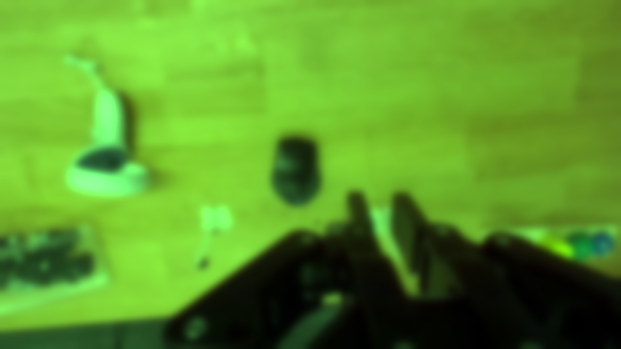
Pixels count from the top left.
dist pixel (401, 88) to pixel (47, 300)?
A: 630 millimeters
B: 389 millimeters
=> A: 630 millimeters
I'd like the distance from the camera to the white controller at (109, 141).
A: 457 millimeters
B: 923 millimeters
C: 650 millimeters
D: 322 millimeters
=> A: 457 millimeters
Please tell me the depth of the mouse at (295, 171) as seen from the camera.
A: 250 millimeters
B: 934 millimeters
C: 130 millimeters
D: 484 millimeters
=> D: 484 millimeters
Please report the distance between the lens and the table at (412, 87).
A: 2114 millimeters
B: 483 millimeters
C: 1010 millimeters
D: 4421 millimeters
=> B: 483 millimeters
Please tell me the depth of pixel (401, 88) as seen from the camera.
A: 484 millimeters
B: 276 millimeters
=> A: 484 millimeters
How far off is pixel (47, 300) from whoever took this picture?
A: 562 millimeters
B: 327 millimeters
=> A: 562 millimeters
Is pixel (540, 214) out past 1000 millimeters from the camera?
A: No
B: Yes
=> A: No
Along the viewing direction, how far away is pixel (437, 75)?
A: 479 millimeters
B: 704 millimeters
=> A: 479 millimeters
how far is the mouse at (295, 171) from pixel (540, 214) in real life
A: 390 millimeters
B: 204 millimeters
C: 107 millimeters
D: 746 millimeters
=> A: 390 millimeters
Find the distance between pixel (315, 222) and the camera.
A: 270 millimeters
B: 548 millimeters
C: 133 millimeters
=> B: 548 millimeters
